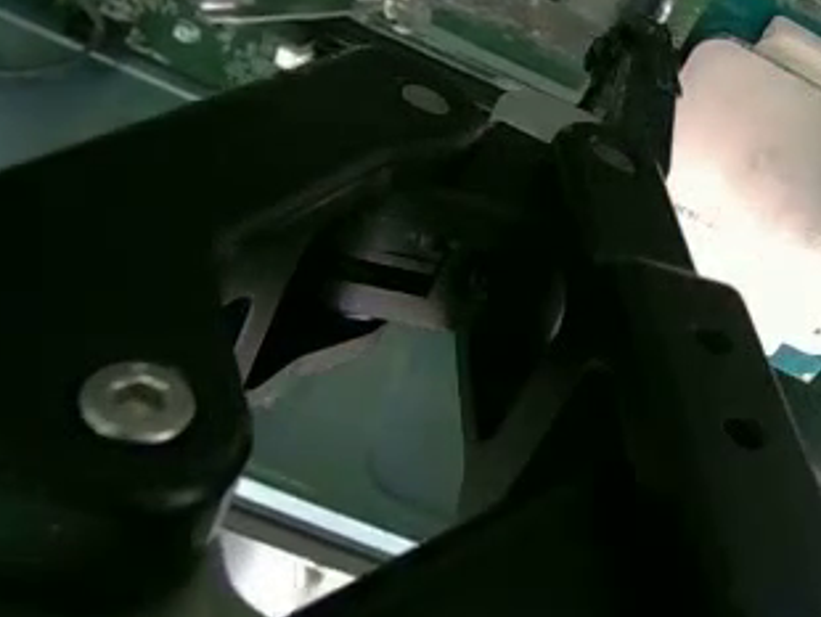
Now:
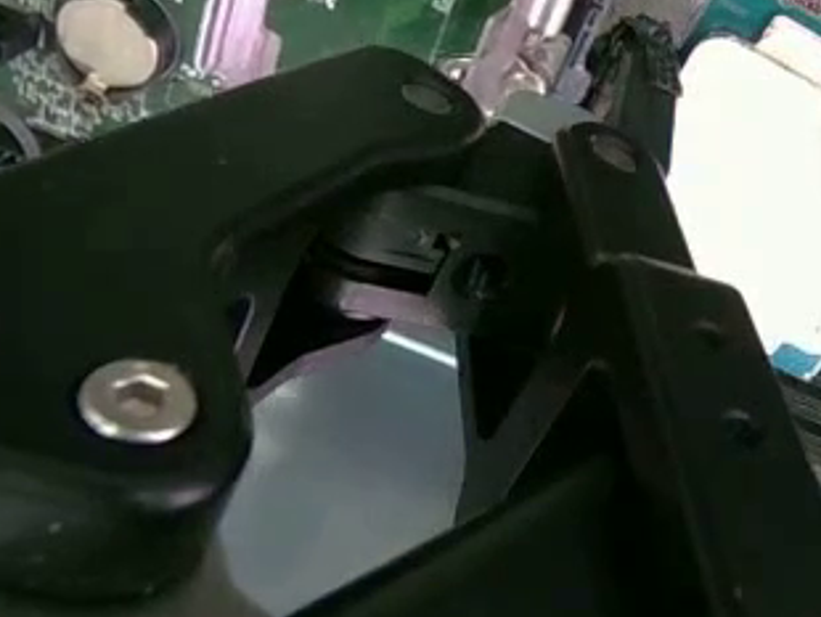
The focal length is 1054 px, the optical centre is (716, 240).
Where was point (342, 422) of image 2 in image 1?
hidden
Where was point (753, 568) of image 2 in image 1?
on the gripper
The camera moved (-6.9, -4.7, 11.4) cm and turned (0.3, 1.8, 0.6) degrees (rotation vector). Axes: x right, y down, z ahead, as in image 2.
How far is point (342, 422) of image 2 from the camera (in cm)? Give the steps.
Match in image 1: hidden, so can't triangulate
Estimated depth ~ 21.6 cm
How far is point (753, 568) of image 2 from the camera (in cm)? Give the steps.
Match in image 1: it moves with the camera, so can't triangulate
Estimated depth ~ 6.8 cm
